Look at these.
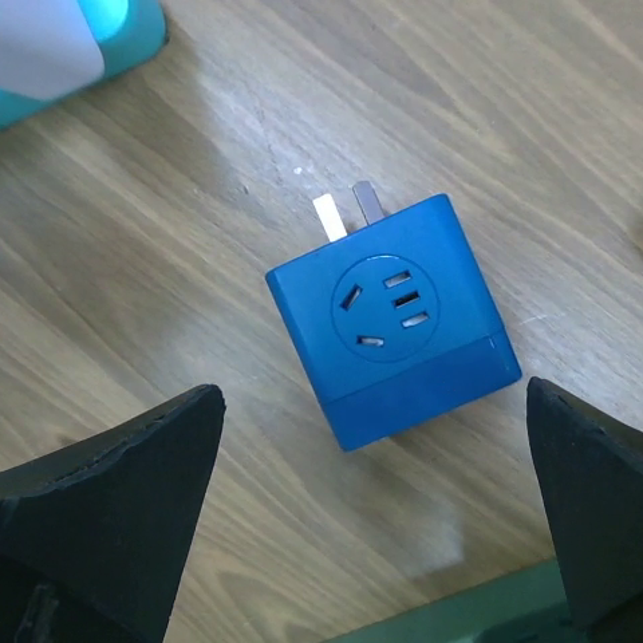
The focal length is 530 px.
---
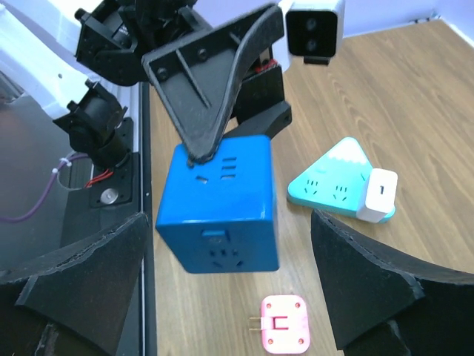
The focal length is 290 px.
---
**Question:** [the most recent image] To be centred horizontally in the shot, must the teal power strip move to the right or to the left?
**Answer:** left

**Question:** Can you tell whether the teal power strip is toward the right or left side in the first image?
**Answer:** left

